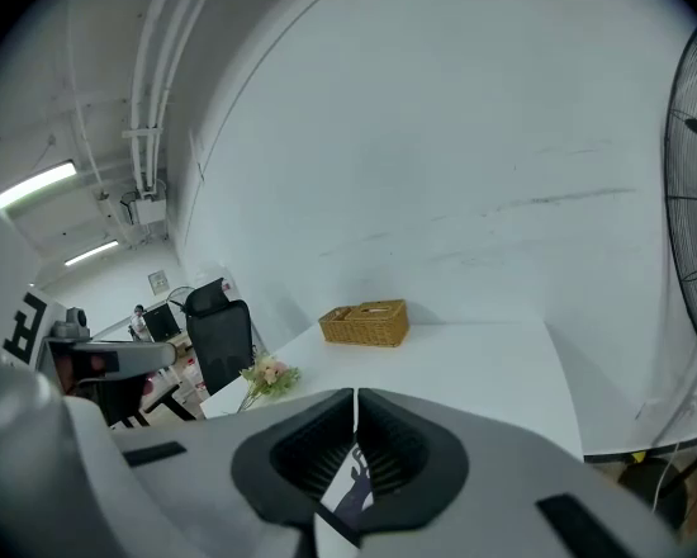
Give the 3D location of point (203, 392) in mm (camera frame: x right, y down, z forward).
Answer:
(-1661, 1242, 1673)

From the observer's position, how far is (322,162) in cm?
62.2

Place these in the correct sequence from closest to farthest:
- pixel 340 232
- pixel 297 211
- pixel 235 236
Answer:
pixel 340 232 → pixel 297 211 → pixel 235 236

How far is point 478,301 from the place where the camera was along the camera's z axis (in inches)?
17.96

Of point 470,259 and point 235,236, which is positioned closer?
point 470,259

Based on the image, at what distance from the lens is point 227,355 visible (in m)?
0.908

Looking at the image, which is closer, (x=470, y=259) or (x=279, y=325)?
(x=470, y=259)

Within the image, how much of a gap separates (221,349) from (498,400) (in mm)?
1192

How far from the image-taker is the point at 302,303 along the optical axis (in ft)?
3.237

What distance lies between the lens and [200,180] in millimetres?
1456

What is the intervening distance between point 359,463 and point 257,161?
117.1cm

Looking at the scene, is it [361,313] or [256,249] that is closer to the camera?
[361,313]

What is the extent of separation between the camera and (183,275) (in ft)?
11.151

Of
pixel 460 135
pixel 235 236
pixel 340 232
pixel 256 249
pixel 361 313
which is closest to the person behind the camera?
pixel 460 135

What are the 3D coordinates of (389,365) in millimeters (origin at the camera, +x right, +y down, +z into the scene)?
(102, 217, 442)

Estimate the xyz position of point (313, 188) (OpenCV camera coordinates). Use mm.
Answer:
(-133, -341, 685)

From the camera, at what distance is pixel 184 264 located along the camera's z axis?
316.0 cm

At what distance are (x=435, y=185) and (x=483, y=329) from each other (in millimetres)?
401

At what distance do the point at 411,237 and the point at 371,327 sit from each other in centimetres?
28.3

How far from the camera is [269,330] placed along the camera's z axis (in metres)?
1.421

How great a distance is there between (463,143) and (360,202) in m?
0.332

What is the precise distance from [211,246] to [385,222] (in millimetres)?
1904

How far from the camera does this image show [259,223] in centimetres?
100.1
